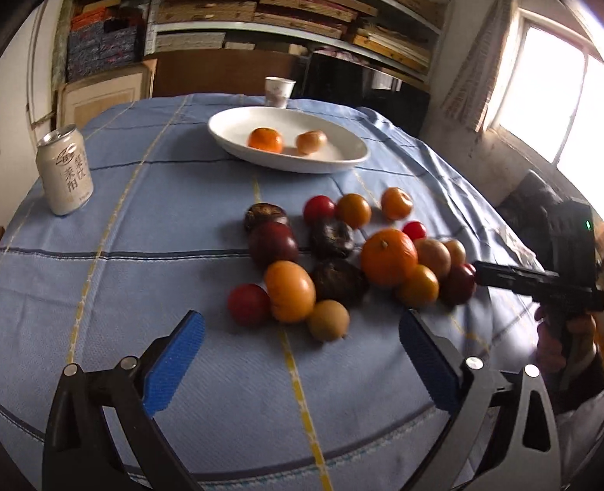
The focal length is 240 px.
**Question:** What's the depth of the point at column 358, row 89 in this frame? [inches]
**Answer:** 47.8 in

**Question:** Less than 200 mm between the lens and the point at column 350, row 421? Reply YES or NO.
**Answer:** YES

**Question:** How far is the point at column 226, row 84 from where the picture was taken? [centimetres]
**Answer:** 106.7 cm

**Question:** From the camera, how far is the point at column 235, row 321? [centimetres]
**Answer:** 15.1 cm

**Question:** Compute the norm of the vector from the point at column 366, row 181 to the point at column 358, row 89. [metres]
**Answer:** 1.250 m

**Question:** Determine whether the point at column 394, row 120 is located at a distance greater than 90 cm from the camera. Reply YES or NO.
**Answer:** YES

